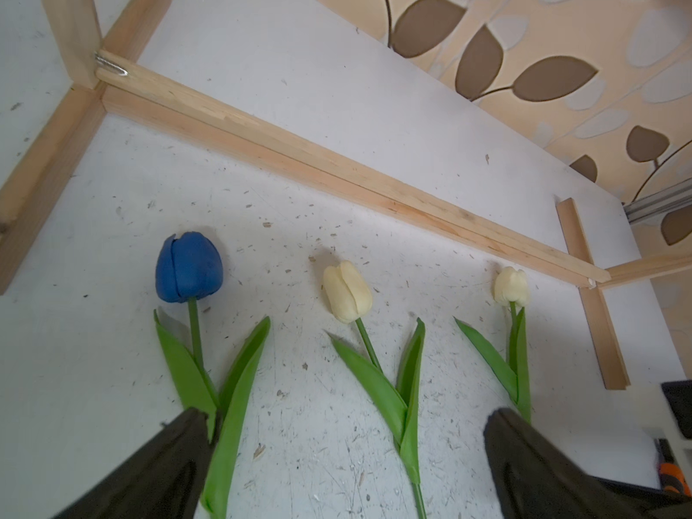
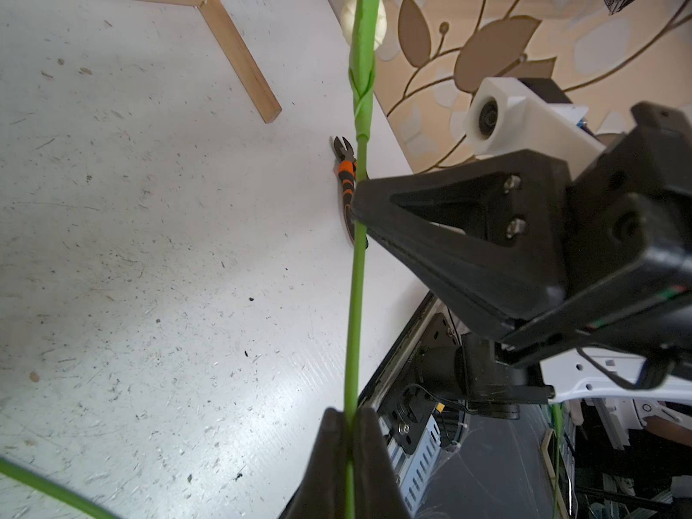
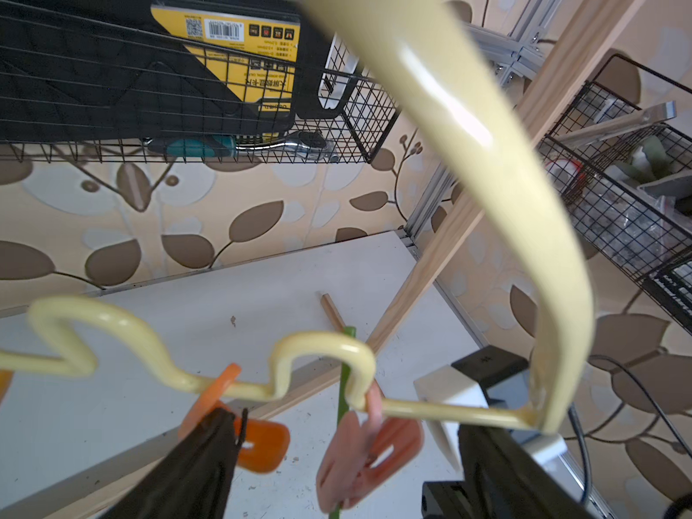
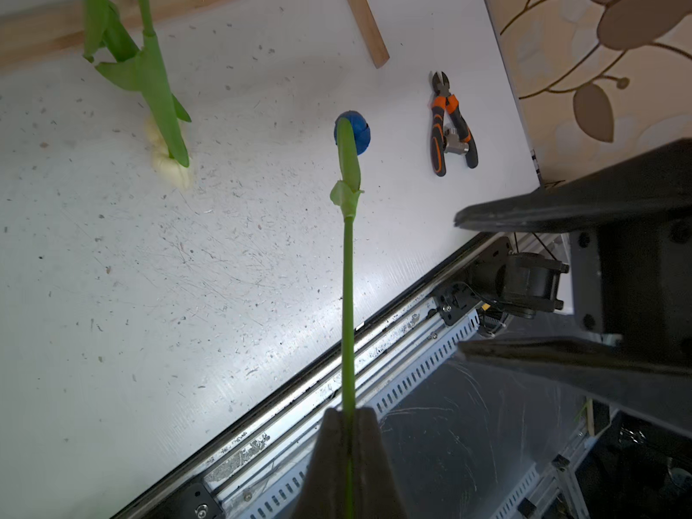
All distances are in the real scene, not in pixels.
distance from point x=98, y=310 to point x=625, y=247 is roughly 17.7 inches
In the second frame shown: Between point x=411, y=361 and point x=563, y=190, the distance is 12.4 inches.
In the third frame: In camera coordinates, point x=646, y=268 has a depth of 12.4 inches.
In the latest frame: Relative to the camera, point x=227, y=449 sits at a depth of 14.8 inches.
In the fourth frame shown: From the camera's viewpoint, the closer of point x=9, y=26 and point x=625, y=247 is point x=625, y=247.
